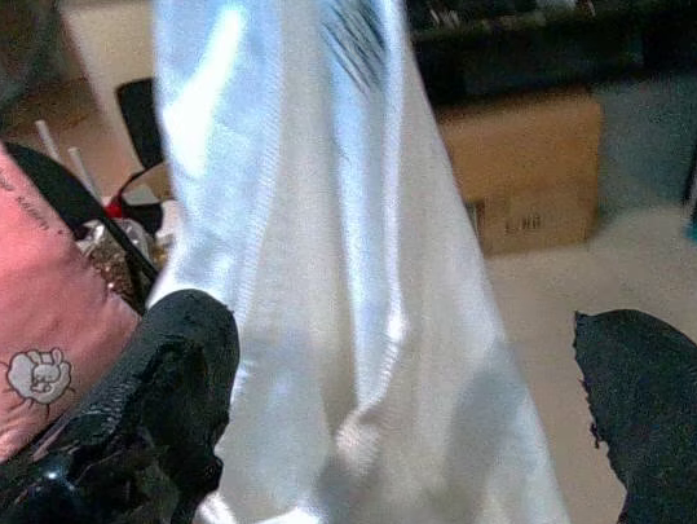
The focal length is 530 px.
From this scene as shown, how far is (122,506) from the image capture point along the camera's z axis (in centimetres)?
6.3

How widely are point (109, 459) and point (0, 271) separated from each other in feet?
2.628

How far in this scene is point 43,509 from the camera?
57 mm

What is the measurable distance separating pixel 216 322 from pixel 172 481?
0.028 meters

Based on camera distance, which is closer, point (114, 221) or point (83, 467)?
point (83, 467)

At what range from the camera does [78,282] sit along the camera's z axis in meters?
0.830

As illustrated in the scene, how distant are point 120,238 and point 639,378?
1.026 meters

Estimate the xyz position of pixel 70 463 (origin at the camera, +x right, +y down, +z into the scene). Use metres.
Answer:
(-0.031, 0.023, 0.059)

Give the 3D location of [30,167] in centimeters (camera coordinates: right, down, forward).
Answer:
(-51.7, -15.3, 87.2)

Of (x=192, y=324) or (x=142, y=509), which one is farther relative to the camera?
(x=192, y=324)

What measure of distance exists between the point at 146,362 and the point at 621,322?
0.078 metres

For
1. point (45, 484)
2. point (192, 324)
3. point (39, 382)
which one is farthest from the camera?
point (39, 382)

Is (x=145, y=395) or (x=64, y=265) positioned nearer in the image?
(x=145, y=395)

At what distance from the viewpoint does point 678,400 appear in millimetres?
71

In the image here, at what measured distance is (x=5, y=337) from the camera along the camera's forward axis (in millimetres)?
728

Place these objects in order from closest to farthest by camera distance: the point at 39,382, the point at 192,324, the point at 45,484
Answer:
the point at 45,484
the point at 192,324
the point at 39,382

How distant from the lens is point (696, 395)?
0.069 meters

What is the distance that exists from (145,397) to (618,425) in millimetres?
74

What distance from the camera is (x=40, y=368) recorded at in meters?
0.753

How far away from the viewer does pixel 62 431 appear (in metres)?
0.064

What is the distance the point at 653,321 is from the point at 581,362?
1.7 centimetres

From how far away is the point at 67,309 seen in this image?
2.630 feet

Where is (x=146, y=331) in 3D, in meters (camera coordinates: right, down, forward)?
(-0.032, 0.011, 0.084)
